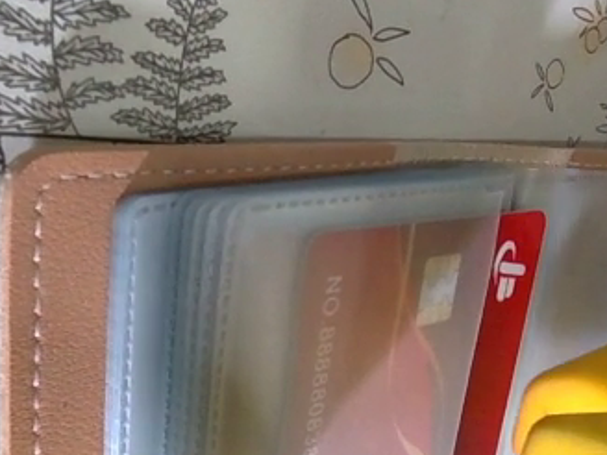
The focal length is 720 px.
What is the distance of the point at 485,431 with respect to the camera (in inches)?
5.04

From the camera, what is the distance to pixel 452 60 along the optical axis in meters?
0.118

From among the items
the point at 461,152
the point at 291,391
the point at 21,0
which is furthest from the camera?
the point at 461,152

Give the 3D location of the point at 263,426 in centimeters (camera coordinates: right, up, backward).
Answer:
(-0.5, -2.6, -9.4)

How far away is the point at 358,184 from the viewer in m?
0.098

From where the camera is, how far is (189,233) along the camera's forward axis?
0.082 meters

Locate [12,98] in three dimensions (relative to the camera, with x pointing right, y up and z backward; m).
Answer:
(-0.031, 0.014, -0.076)

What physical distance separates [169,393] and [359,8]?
59mm

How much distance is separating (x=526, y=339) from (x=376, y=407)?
3.9cm

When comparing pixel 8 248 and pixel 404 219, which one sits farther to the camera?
pixel 404 219

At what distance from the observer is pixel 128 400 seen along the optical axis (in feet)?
0.281

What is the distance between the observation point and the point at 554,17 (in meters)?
0.133

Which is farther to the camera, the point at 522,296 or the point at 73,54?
the point at 522,296

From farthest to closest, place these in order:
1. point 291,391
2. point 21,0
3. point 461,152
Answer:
point 461,152, point 291,391, point 21,0

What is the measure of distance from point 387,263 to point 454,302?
18mm

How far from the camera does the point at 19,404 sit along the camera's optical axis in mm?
81

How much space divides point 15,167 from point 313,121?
0.141 feet

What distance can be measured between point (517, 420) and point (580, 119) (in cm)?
6.2

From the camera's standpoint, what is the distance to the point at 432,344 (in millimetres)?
113

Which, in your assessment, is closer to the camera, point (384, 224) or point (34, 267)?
point (34, 267)

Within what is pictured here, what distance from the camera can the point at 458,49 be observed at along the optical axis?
0.118 metres

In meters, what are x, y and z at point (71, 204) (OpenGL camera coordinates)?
(-0.025, 0.002, -0.078)

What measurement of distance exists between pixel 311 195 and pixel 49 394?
39 millimetres
